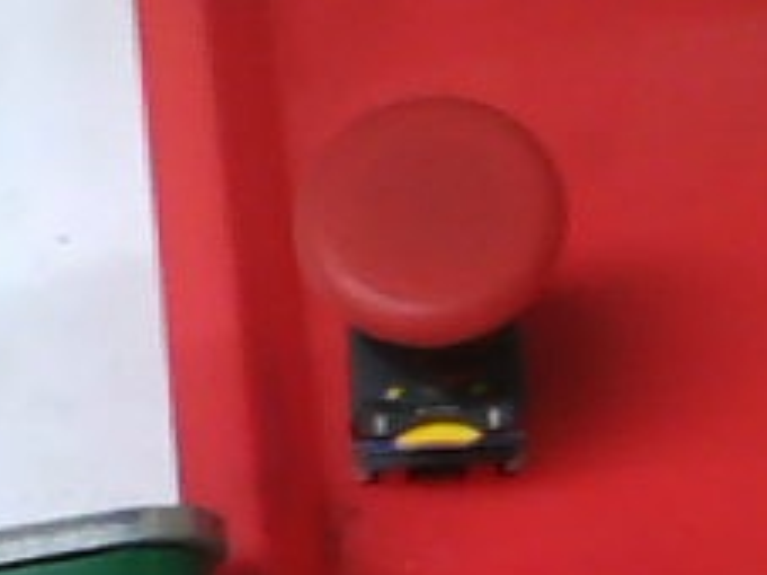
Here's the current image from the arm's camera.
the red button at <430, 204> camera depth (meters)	0.24
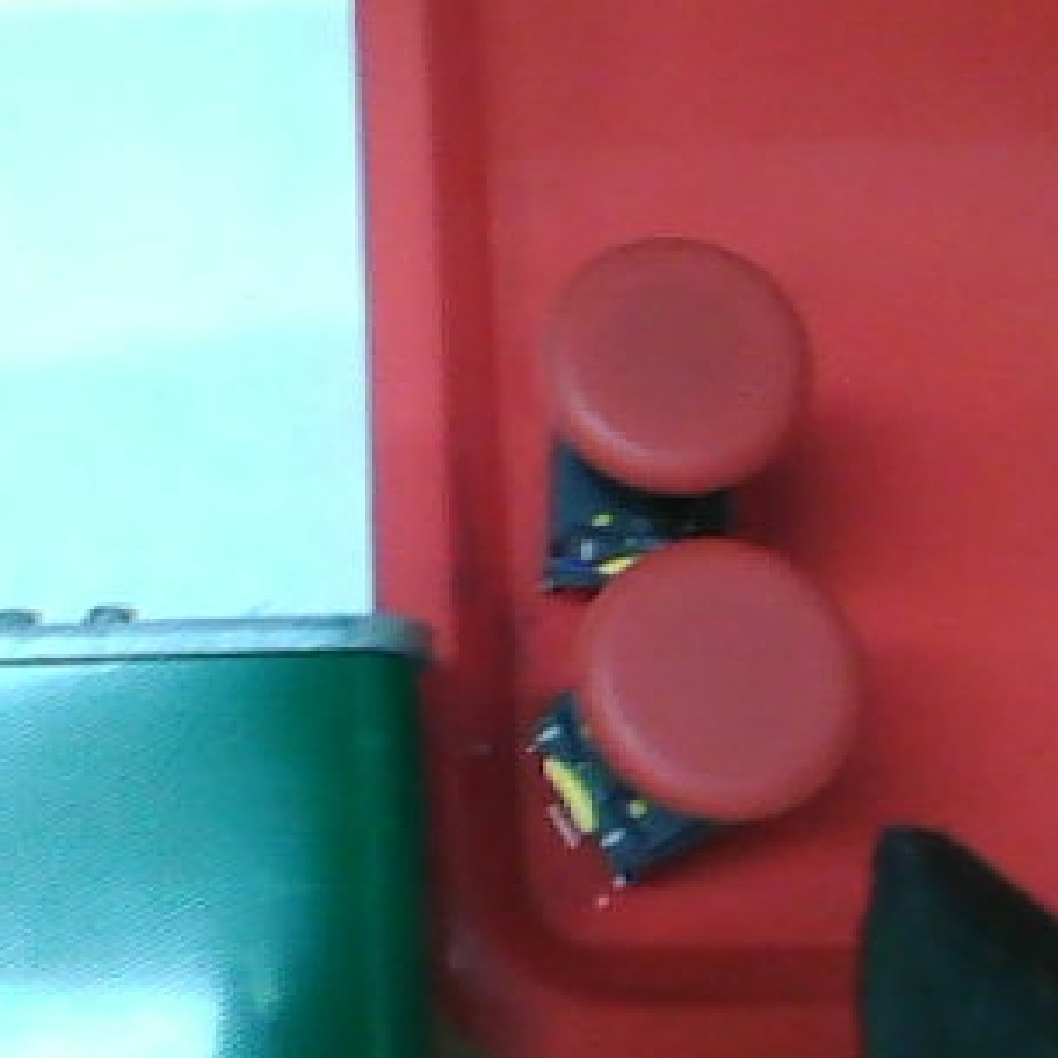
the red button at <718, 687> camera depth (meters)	0.23
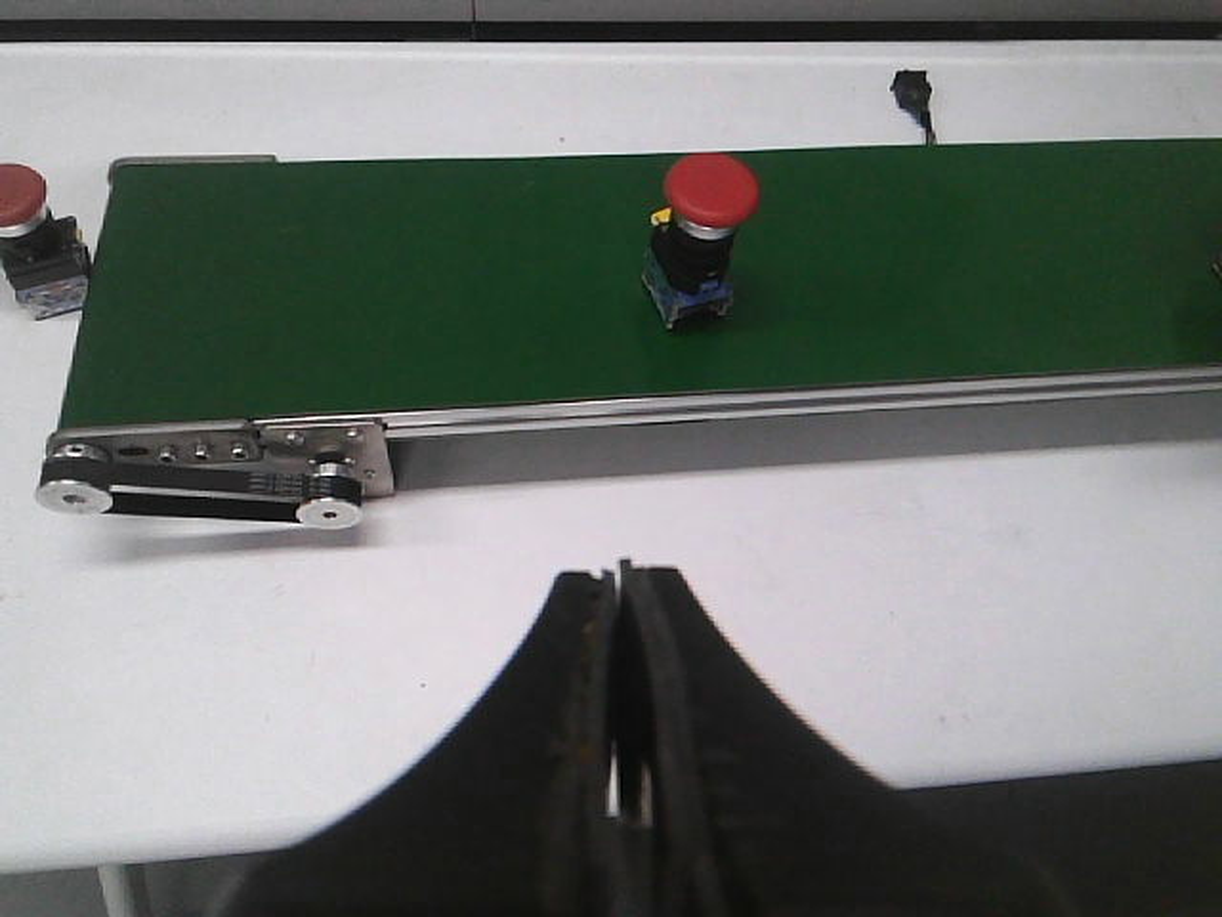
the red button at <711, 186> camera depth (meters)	0.37
